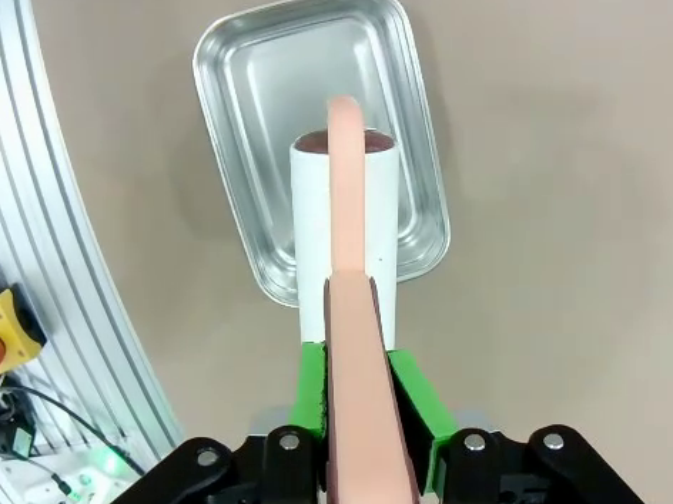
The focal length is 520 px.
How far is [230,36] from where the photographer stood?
300mm

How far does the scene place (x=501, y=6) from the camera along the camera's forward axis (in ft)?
1.09

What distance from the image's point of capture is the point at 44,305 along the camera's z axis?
53.0 cm

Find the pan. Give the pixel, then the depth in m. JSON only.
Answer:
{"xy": [235, 84], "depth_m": 0.335}

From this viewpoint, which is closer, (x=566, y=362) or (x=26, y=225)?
(x=566, y=362)

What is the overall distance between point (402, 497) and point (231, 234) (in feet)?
0.97

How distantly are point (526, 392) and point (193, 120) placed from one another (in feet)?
1.19

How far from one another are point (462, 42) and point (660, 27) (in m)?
0.18

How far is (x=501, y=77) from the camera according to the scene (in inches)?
13.74

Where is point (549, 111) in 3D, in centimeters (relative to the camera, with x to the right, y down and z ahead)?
(16.0, -10.7, 35.9)

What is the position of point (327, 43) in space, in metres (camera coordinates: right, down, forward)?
(-0.008, -0.141, 0.331)

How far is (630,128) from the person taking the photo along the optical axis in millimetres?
367

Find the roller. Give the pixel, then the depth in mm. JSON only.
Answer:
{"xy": [348, 227], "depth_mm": 167}

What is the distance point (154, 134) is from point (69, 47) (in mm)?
94

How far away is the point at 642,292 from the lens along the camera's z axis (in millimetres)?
417

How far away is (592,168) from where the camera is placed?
376 millimetres

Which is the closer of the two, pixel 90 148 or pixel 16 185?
pixel 90 148

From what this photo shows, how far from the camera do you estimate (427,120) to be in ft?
0.99

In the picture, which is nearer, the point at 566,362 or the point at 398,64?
the point at 398,64
